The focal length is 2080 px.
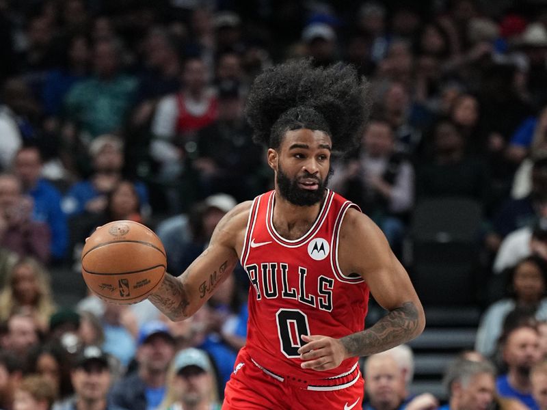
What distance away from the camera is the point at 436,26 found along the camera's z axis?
24.3 meters

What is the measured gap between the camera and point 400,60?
22797 millimetres

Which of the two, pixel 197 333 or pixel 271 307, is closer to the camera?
pixel 271 307

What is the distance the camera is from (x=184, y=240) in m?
18.6

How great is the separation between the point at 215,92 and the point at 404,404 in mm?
8071

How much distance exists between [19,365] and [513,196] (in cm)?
612

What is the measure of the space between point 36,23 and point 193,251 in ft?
25.8

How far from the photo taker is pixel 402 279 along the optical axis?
9.49 m

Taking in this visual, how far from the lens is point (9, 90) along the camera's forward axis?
21.7 metres

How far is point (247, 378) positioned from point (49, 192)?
9.87m

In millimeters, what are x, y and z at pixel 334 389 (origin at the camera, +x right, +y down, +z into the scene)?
(287, 873, 9875)

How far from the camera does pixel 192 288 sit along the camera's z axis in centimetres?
1022

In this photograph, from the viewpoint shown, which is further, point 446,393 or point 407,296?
point 446,393

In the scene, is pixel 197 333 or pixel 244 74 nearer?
pixel 197 333

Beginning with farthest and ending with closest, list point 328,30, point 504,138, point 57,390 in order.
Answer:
point 328,30, point 504,138, point 57,390

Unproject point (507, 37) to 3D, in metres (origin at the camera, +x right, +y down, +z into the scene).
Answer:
(2.87, -2.05, 25.59)

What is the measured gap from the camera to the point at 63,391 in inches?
603

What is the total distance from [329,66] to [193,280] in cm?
145

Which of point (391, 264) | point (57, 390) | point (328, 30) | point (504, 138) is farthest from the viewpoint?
point (328, 30)

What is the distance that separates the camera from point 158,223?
20.2 m

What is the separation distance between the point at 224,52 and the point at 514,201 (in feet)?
17.1

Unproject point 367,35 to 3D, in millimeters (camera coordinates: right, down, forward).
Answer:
(1137, -2047, 25219)

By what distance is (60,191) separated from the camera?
20750 mm
